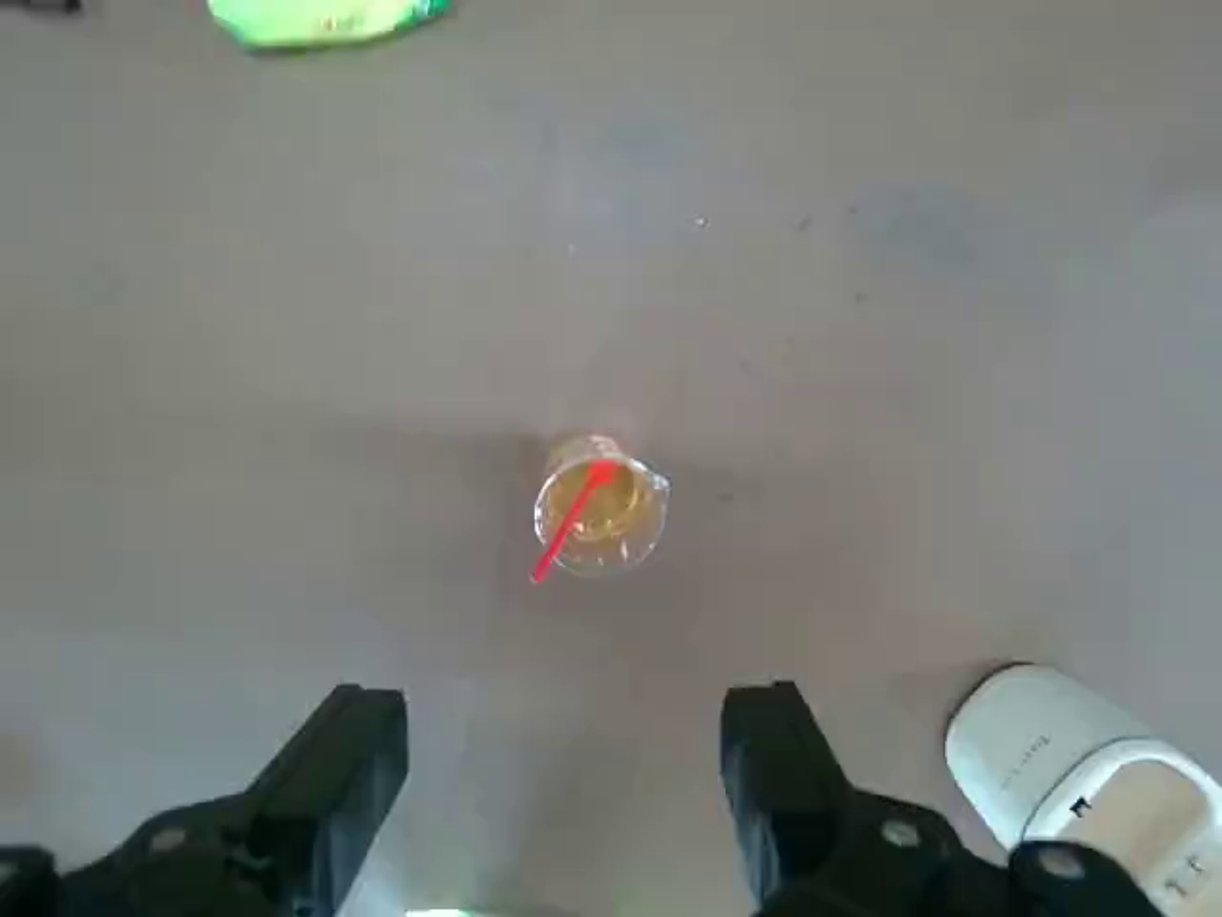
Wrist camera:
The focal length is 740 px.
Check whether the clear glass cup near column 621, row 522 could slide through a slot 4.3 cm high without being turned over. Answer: No.
